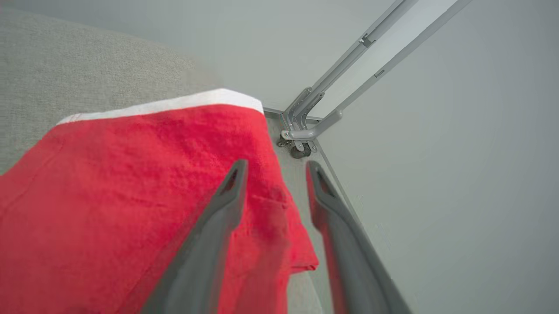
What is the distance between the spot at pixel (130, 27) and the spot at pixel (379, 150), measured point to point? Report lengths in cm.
~79.5 centimetres
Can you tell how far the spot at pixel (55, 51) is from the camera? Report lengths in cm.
~20.2 centimetres
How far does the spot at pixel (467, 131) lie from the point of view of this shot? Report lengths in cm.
~56.3 centimetres
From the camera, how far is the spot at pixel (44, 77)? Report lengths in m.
~0.180 metres
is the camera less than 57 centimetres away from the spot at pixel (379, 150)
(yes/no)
no
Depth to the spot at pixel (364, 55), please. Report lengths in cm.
~85.3 centimetres
